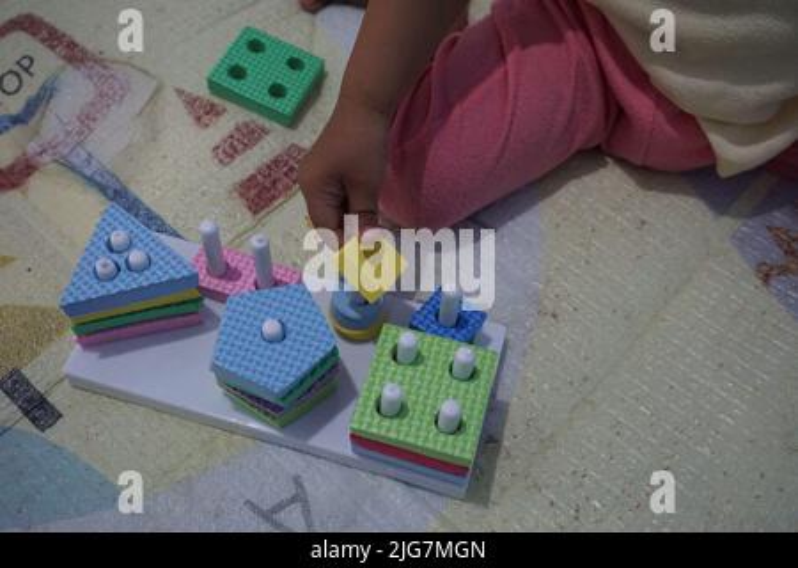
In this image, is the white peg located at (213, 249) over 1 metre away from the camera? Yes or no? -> no
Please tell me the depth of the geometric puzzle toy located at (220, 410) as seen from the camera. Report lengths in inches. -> 27.3 inches
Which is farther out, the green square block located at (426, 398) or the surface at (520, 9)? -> the surface at (520, 9)
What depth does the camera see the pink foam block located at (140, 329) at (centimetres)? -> 70.1 centimetres
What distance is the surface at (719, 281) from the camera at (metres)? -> 0.753 metres
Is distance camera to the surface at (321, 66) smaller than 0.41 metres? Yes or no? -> no
